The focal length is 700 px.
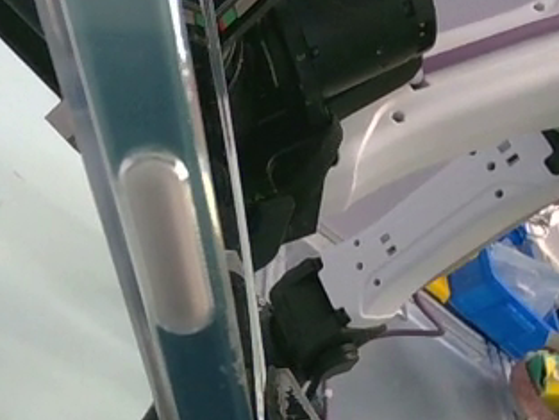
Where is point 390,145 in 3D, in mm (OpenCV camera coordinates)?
(51, -29, 327)

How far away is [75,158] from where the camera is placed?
666 millimetres

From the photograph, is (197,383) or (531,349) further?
(531,349)

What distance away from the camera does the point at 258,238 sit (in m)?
0.30

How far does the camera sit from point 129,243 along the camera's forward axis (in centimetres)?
6.6

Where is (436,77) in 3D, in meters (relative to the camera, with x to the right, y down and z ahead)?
(0.075, -0.062, 0.342)

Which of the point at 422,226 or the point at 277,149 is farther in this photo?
the point at 422,226

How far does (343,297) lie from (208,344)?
0.48m

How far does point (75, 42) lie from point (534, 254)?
1.33 m

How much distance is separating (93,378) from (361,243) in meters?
0.23

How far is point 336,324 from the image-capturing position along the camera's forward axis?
0.55 metres

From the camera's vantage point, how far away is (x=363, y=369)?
0.80 metres

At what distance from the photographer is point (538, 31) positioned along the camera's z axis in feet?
1.16

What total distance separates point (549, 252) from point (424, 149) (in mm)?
1180

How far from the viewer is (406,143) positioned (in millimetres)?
332

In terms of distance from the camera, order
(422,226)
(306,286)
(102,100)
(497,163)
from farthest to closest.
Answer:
(306,286) > (422,226) > (497,163) > (102,100)

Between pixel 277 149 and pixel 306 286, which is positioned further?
pixel 306 286

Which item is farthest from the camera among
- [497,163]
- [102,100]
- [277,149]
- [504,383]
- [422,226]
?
[504,383]

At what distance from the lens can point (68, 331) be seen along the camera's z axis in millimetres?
530

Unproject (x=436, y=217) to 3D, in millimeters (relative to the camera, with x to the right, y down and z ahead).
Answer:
(109, 6, 494)

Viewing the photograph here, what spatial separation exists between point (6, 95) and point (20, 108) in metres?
0.02

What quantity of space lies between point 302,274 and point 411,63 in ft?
1.07

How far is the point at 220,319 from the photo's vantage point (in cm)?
7.2
